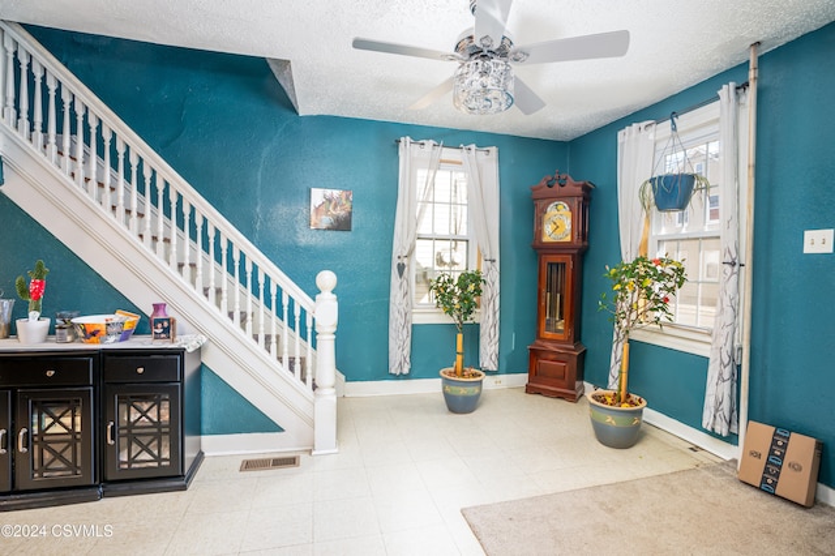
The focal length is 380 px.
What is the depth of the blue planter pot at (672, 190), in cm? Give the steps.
Edge pixels: (648, 181), (696, 181)
Actual span ≈ 35.6 cm
Span in pixels = 696 − 648 = 48 px
Depth = focal length × actual span / span in pixels = 380 × 35.6 / 48 = 281.8 cm
